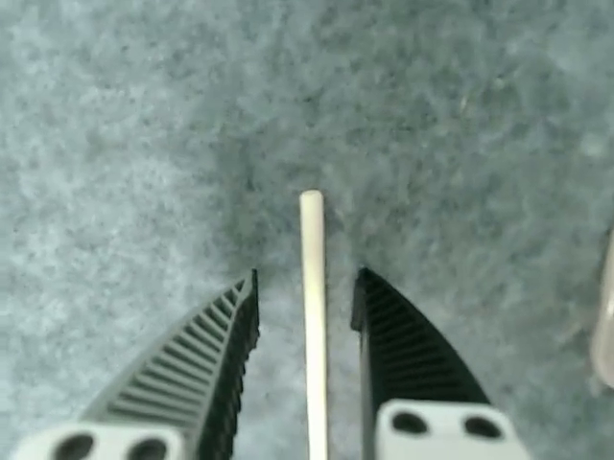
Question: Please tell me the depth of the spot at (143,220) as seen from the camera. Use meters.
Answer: It's about 0.137 m away.

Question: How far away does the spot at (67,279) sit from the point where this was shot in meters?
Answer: Looks like 0.146 m.

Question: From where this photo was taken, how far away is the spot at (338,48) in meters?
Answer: 0.116 m, roughly.

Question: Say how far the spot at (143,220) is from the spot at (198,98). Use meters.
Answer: The distance is about 0.043 m.

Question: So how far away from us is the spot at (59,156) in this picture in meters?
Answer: I'd estimate 0.129 m.

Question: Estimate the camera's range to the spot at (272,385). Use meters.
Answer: 0.160 m, roughly.

